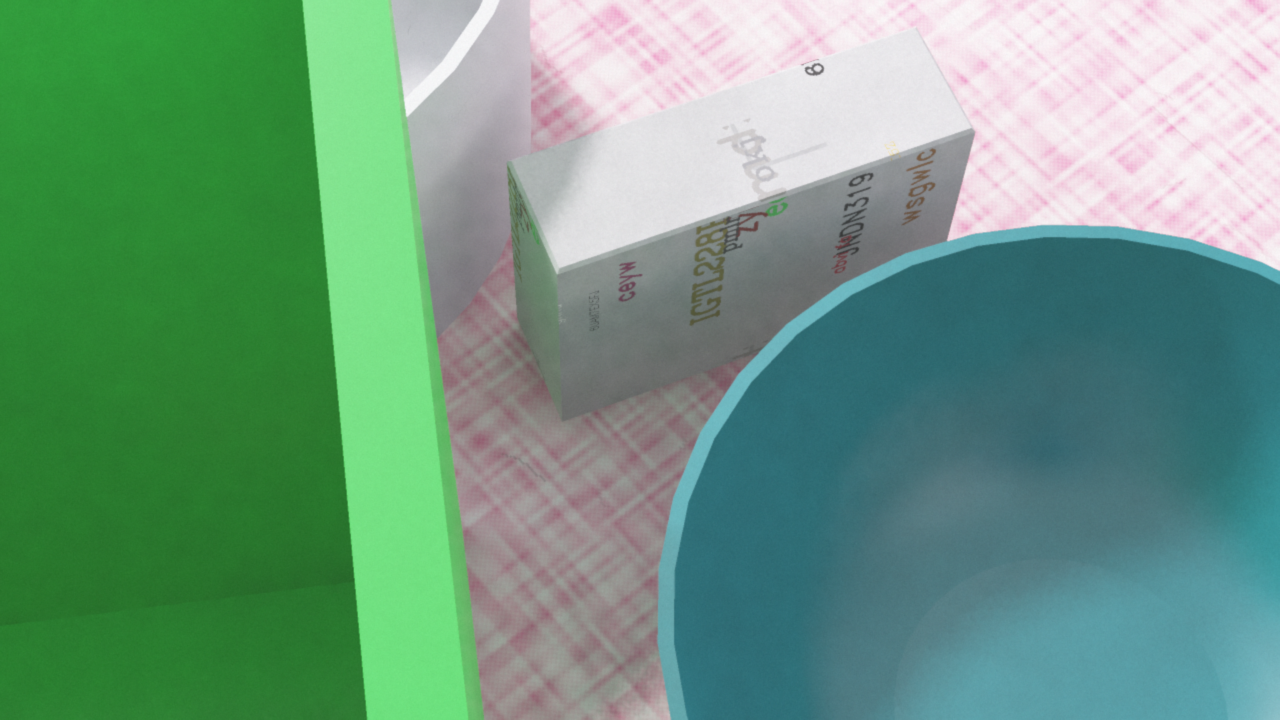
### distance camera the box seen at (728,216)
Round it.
Looking through the camera, the box seen at (728,216) is about 18 inches away.

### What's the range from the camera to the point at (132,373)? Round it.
The photo places the point at (132,373) at a depth of 15 inches.

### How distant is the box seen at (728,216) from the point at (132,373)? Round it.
The point at (132,373) and the box seen at (728,216) are 5 inches apart.

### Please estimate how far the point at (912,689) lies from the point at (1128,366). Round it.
Measured in 3D, the distance from the point at (912,689) to the point at (1128,366) is 3 inches.

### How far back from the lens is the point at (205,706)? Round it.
Looking through the camera, the point at (205,706) is about 19 inches away.

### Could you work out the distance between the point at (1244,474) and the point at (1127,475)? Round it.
Measured point to point, the point at (1244,474) and the point at (1127,475) are 1 inch apart.

